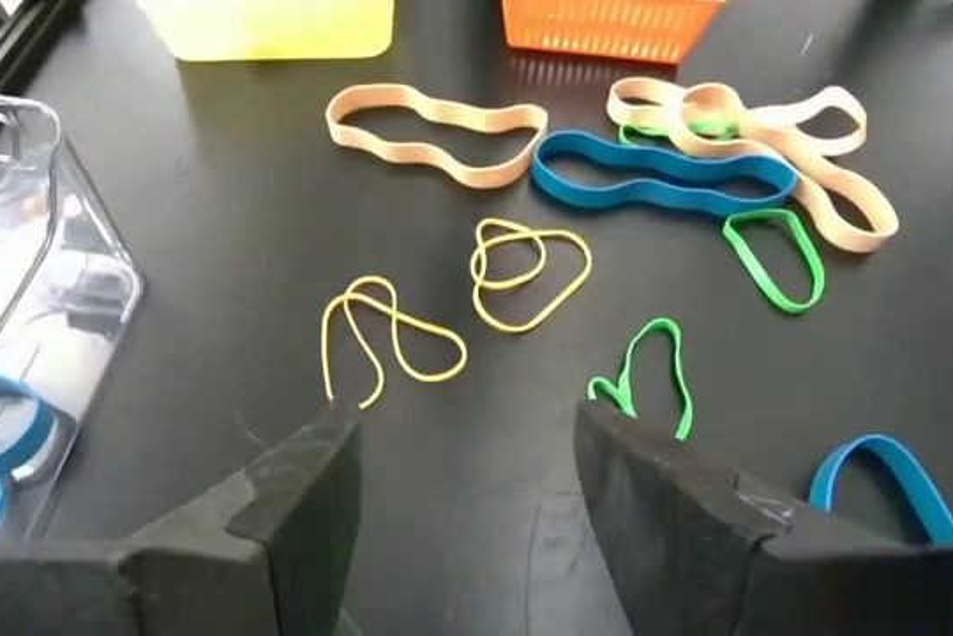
- Where would you grab the orange basket at pixel (632, 29), its left or right side, to pull it out toward the nearest side edge of the image?
- Right.
- The yellow basket at pixel (209, 29) would fall on which page of a book spread, right or left, if the image is printed mirrored?
- Right.
